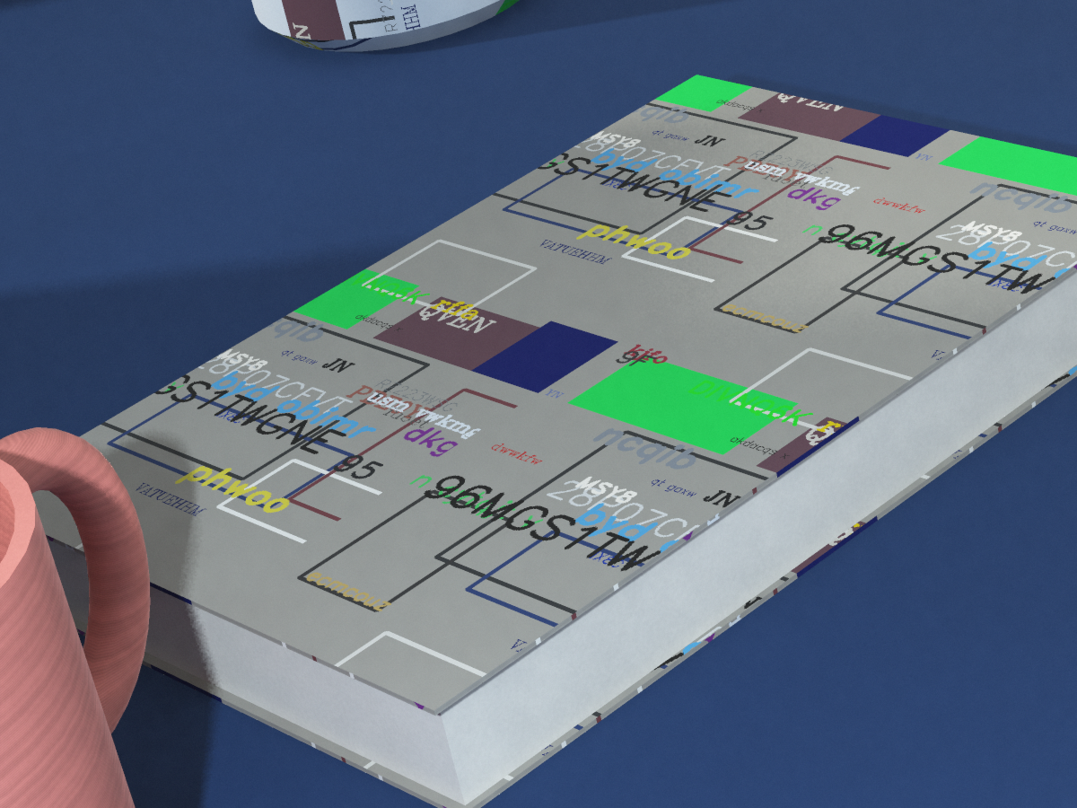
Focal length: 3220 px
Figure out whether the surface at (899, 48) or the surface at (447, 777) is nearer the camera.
Looks like the surface at (447, 777).
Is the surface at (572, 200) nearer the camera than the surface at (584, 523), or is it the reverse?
That's the surface at (584, 523).
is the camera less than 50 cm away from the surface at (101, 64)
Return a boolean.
false
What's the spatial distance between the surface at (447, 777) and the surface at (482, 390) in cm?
Just about 10.0 cm.
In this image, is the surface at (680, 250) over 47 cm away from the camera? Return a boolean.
true
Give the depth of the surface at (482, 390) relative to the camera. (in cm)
Roughly 59.3 cm.
